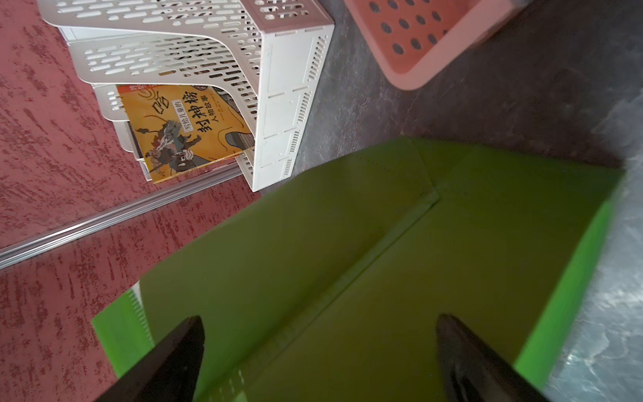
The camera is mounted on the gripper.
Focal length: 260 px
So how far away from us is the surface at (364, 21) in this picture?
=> That's 15.1 cm.
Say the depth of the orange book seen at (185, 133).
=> Depth: 37.7 cm.
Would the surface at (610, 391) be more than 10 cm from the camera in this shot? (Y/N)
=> Y
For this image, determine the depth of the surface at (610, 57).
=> Close to 13.6 cm.
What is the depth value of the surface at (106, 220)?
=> It's 72.4 cm away.
